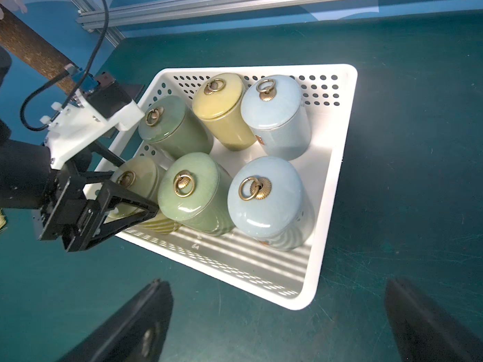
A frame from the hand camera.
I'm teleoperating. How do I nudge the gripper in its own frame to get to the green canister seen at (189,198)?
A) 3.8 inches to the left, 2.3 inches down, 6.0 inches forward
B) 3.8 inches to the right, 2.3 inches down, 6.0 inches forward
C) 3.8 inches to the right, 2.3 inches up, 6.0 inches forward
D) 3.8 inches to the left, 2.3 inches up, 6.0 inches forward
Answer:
A)
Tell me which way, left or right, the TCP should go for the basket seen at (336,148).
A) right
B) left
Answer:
A)
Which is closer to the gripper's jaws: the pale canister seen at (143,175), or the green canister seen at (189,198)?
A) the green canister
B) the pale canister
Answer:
A)
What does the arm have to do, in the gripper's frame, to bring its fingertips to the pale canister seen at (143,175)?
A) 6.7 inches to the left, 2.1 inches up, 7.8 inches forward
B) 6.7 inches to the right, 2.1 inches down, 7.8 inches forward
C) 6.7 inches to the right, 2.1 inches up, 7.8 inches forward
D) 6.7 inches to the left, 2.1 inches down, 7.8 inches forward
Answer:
D)
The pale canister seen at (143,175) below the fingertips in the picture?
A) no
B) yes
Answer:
A)
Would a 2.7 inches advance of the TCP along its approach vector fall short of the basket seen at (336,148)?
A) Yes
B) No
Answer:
A)
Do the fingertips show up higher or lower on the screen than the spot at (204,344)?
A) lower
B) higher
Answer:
B)
